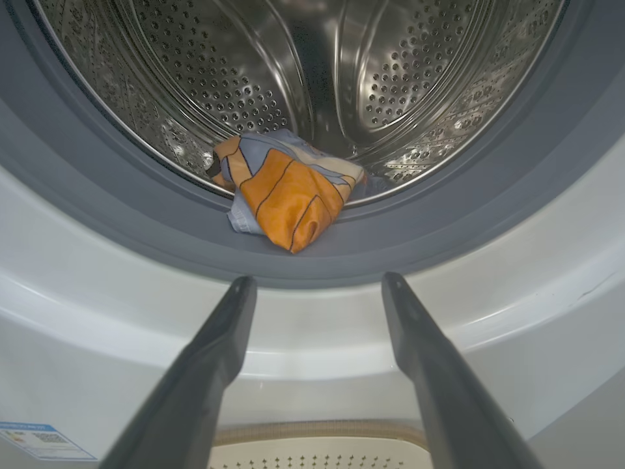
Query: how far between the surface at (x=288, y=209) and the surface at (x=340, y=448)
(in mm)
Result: Roughly 233 mm.
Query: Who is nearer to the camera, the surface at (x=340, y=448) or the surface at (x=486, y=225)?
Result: The surface at (x=486, y=225).
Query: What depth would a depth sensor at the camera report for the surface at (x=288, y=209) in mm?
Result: Roughly 201 mm.
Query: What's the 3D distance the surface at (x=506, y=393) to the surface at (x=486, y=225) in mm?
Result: Roughly 183 mm.
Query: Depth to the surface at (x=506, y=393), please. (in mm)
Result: Roughly 266 mm.
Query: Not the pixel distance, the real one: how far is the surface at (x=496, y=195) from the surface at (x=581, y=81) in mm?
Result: Roughly 63 mm.
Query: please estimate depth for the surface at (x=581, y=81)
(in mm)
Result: Roughly 138 mm.
